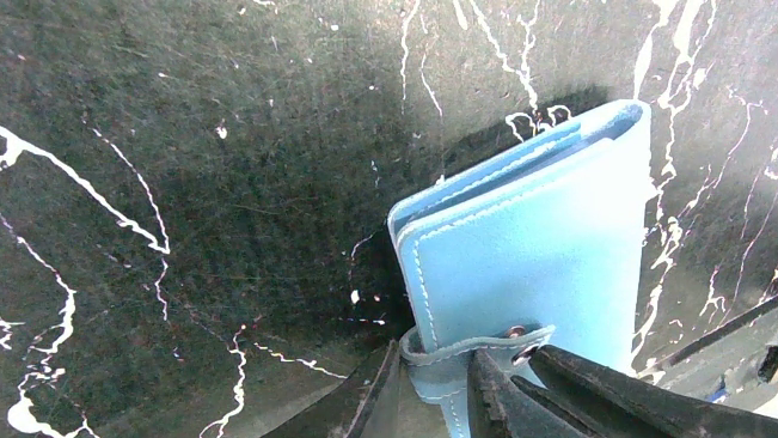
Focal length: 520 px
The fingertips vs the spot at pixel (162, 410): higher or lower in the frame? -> higher
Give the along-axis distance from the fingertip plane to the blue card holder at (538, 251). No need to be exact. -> 1 centimetre
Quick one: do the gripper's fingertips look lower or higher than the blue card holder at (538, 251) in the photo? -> lower
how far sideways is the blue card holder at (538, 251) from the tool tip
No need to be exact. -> right 3 centimetres
